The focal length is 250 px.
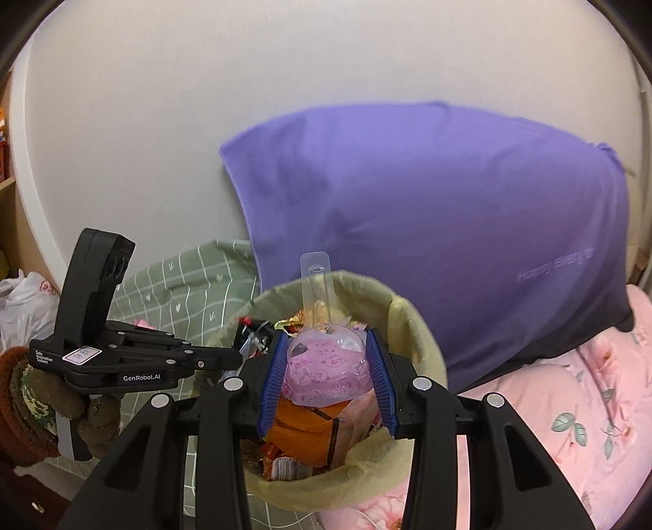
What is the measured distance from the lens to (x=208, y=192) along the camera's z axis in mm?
395

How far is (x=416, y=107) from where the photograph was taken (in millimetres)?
303

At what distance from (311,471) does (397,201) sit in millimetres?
300

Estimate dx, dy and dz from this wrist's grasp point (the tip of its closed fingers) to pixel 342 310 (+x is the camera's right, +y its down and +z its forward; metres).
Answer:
(0.016, 0.000, 0.138)

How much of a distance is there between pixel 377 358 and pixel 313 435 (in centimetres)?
11.2

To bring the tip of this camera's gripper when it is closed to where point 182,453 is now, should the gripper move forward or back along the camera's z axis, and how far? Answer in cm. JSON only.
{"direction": "back", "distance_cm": 7.2}

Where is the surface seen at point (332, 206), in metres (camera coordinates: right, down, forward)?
(0.007, -0.084, 0.299)

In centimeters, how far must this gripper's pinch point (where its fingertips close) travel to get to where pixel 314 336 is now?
1.2

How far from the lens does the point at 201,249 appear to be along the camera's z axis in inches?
16.64

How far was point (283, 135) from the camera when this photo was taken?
1.027ft

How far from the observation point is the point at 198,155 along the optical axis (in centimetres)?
36.0

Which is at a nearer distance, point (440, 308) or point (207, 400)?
point (207, 400)

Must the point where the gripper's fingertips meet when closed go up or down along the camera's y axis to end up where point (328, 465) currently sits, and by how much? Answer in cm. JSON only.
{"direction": "down", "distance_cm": 10.7}

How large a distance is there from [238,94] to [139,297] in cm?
44.8

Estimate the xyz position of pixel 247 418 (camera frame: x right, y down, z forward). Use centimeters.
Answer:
(-2.4, 4.4, 6.6)

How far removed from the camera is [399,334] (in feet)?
0.716

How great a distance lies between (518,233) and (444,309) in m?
0.177

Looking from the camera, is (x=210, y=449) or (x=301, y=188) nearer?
(x=210, y=449)

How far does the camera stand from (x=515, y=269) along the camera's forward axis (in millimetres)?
338

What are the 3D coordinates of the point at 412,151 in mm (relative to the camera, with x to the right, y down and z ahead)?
(111, -163, 286)

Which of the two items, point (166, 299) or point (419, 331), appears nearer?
point (419, 331)

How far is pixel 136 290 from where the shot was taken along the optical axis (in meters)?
0.433

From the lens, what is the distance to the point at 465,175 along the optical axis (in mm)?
287

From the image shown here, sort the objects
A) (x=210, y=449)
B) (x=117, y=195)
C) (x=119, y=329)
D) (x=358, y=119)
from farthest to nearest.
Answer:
(x=117, y=195) → (x=358, y=119) → (x=119, y=329) → (x=210, y=449)

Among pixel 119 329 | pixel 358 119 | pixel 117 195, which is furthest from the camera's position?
pixel 117 195

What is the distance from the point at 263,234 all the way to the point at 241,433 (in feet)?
0.988

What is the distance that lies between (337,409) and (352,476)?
5.7 centimetres
